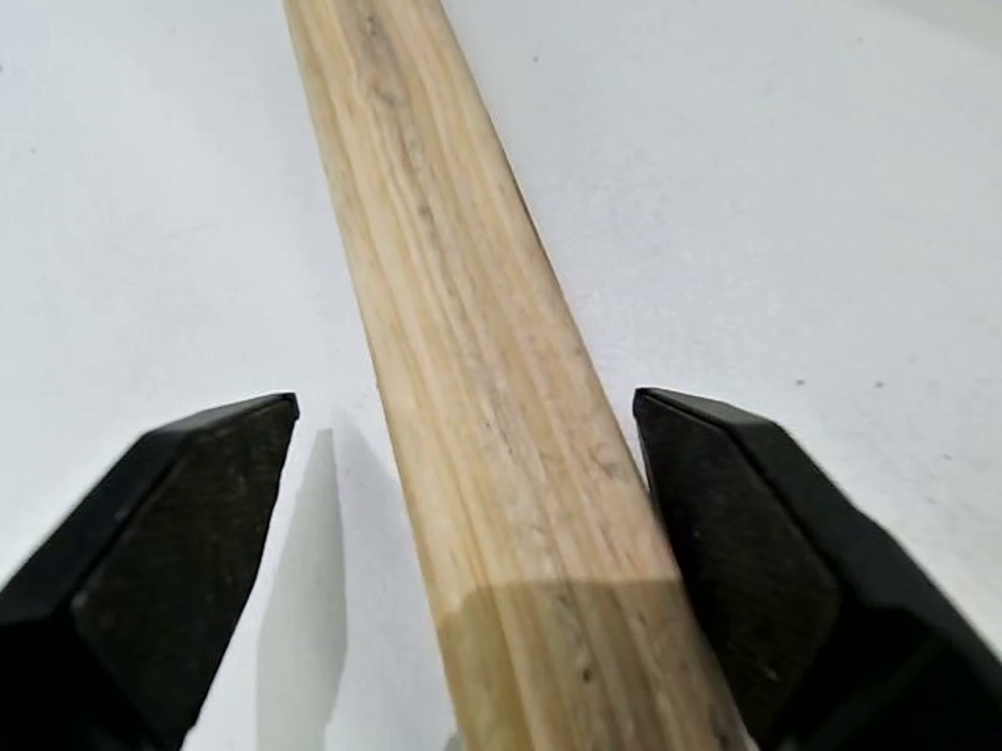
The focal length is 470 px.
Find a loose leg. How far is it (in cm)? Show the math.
Position in the image: (470, 360)
Edge pixels: (387, 426), (585, 346)
Apparent span = sqrt((585 - 387)^2 + (426 - 346)^2) = 214 px
True span ≈ 4.0 cm
Depth = focal length * true span / apparent span = 470 * 4.0 / 214 = 8.8 cm
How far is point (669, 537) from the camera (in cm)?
8.4
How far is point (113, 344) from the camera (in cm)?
12.5
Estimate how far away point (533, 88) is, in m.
0.131
